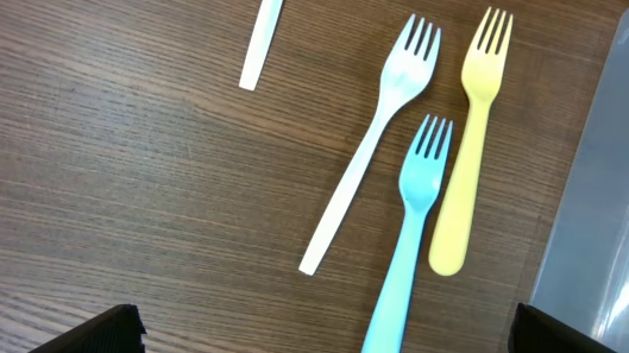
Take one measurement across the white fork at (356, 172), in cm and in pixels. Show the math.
Actual span ≈ 16.6 cm
Endpoints: (307, 272), (431, 23)
Span in the image = √((431 − 307)² + (272 − 23)²) = 278 px
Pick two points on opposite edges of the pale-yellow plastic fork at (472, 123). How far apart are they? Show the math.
Actual span ≈ 16.8 cm
Endpoints: (443, 275), (494, 10)
Span in the image = √((494 − 443)² + (275 − 10)²) = 270 px
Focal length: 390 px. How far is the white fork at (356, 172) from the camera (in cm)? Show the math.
Distance from the camera = focal length × actual span / span in the image = 390 × 16.6 / 278 = 23.3 cm
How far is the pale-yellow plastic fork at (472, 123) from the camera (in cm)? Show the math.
Distance from the camera = focal length × actual span / span in the image = 390 × 16.8 / 270 = 24.3 cm
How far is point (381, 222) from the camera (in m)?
0.229
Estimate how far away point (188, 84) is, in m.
0.218
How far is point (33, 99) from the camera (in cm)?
20.8
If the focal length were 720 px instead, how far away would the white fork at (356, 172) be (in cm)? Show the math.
Distance from the camera = focal length × actual span / span in the image = 720 × 16.6 / 278 = 43.0 cm
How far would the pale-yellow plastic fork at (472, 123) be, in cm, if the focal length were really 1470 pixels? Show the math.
Distance from the camera = focal length × actual span / span in the image = 1470 × 16.8 / 270 = 91.5 cm
